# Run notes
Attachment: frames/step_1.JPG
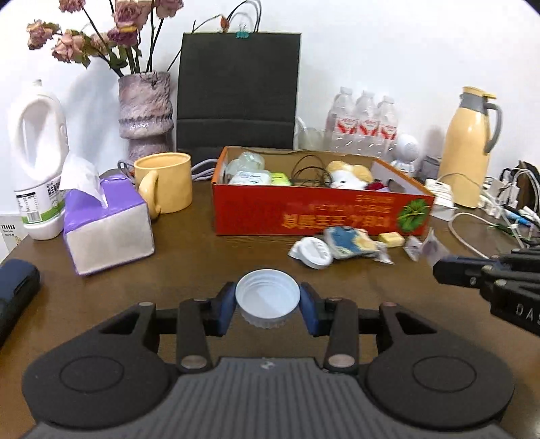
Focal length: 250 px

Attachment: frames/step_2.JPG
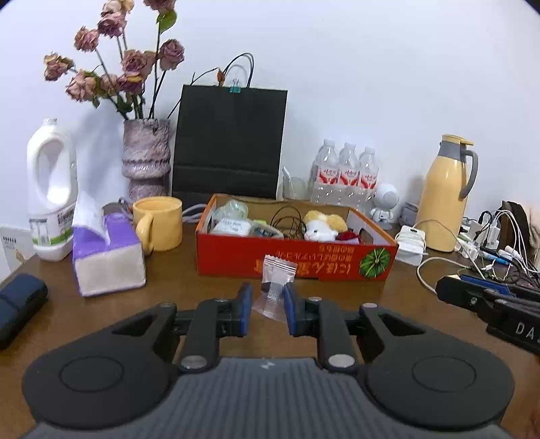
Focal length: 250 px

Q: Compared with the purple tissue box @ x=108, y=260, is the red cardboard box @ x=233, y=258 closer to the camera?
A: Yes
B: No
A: B
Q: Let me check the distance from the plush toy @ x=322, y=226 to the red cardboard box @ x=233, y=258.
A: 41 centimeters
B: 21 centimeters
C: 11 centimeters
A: B
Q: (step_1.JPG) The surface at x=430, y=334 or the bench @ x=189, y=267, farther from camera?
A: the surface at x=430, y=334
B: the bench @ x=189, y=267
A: B
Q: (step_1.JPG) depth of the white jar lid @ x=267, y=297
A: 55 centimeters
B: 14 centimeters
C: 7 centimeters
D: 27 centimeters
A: B
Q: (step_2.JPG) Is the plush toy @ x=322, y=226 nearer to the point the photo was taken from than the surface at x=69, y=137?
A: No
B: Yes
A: A
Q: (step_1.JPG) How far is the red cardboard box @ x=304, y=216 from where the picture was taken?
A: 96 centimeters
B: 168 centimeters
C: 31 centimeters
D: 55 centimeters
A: C
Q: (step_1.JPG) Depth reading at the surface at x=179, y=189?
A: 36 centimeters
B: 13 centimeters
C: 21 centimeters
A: A
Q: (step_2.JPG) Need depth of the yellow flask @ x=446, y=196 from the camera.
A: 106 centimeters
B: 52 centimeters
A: B
